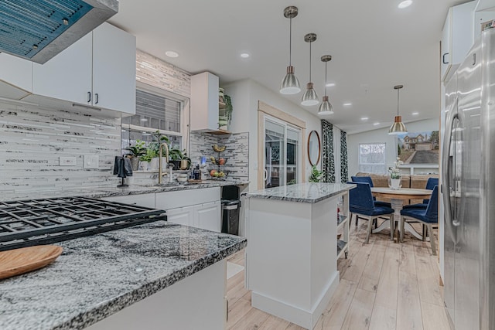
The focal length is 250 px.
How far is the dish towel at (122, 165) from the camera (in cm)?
254.9
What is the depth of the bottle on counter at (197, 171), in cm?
352.0
